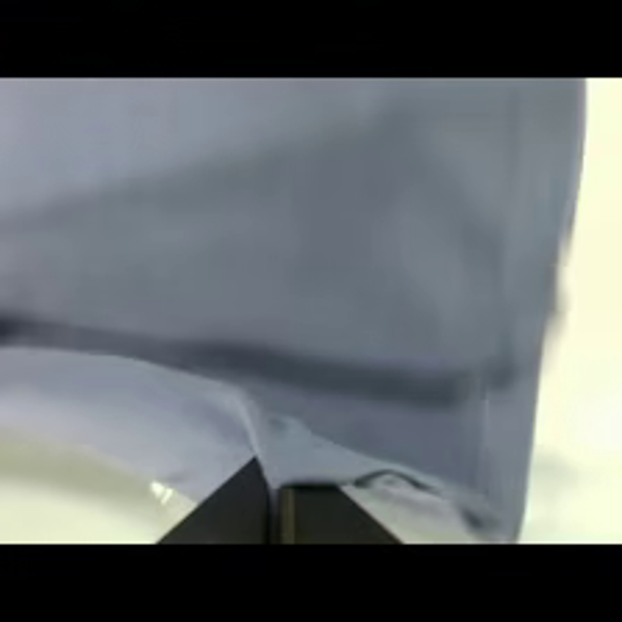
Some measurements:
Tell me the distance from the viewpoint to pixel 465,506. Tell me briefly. It's 27.3 centimeters away.
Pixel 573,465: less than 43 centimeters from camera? yes
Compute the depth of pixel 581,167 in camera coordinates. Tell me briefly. The camera is 22.2 centimeters from pixel 581,167.
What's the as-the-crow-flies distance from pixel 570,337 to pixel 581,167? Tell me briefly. roughly 6.0 centimeters
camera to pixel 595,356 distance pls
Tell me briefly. That's 23.0 centimeters.
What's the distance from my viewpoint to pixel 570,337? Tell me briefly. Roughly 23.3 centimeters.
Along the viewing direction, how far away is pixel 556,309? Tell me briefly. Somewhere near 23.5 centimeters.
